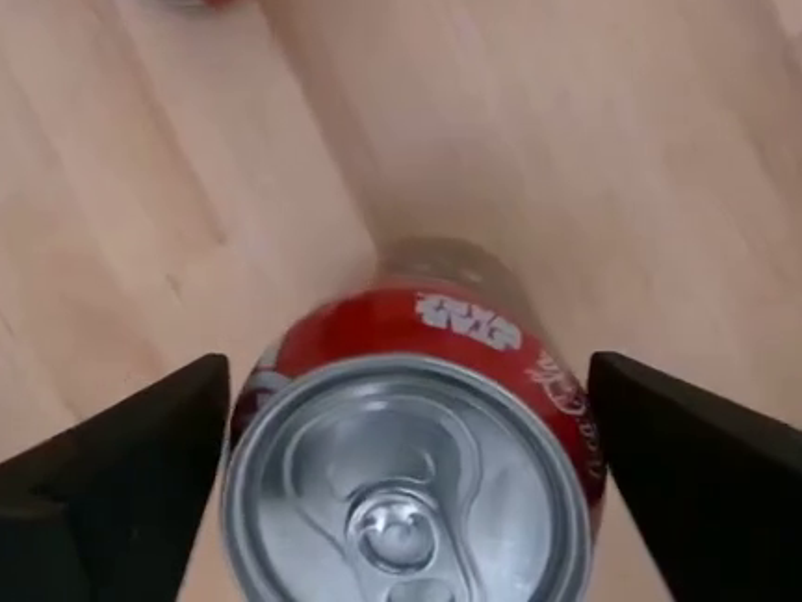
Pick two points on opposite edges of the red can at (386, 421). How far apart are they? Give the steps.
Real span ≈ 5.4 cm
Endpoints: (232, 421), (593, 421)
Apparent span = 593 - 232 = 361 px
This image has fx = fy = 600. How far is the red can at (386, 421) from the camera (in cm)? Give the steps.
Depth = focal length * real span / apparent span = 600 * 5.4 / 361 = 9.0 cm
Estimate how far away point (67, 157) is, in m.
0.218
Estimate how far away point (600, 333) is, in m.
0.196
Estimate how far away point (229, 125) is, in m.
0.206
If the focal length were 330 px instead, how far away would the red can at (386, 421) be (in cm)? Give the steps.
Depth = focal length * real span / apparent span = 330 * 5.4 / 361 = 4.9 cm
